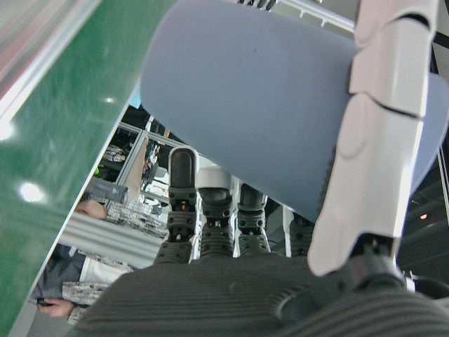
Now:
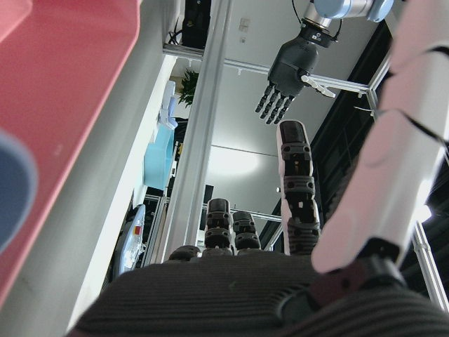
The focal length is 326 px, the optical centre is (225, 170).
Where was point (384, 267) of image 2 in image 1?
on the gripper
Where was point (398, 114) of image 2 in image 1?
moved
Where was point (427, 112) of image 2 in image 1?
moved
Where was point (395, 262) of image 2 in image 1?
on the gripper
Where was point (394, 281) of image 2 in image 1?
on the gripper
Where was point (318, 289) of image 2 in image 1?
on the gripper
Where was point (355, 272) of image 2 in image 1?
on the gripper
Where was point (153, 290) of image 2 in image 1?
on the gripper
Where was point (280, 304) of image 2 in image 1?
on the gripper
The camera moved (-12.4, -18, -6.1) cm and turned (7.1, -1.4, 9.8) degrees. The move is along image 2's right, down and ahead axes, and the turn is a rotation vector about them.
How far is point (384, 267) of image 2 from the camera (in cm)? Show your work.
In image 1: it moves with the camera, so can't triangulate
Depth ≈ 7.8 cm
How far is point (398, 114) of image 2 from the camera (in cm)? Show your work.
In image 1: it moved, so can't triangulate
Depth ≈ 8.9 cm
